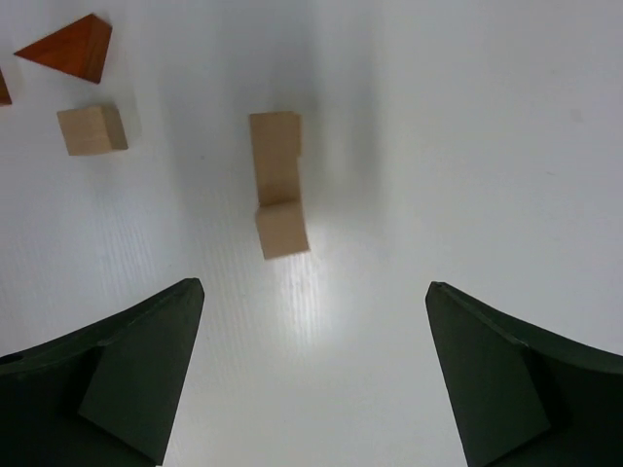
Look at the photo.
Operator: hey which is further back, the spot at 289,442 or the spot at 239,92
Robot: spot at 289,442
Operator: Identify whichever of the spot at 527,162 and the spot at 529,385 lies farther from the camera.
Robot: spot at 527,162
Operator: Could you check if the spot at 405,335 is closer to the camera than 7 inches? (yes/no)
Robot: No
